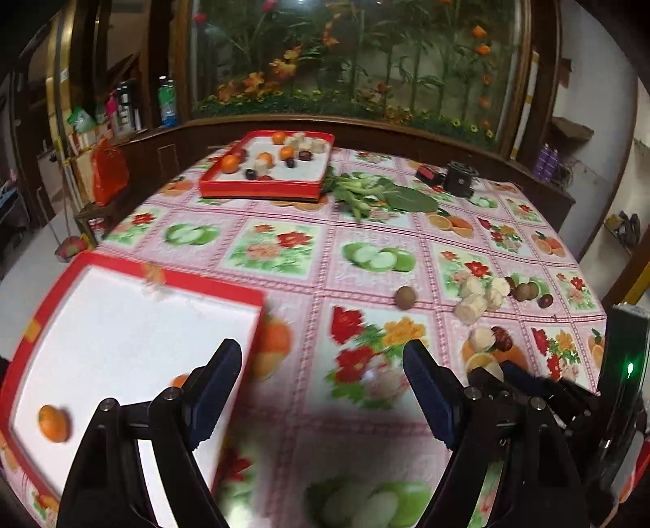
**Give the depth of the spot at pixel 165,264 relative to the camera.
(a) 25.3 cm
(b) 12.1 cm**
(a) 25.3 cm

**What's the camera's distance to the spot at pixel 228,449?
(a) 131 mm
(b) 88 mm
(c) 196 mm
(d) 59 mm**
(a) 131 mm

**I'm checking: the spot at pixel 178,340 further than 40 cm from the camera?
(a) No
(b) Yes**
(a) No

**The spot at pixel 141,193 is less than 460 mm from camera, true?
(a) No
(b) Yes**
(a) No

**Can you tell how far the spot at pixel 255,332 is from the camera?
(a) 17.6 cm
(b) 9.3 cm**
(a) 17.6 cm

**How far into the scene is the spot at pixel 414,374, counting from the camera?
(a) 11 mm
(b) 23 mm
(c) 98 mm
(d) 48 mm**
(c) 98 mm

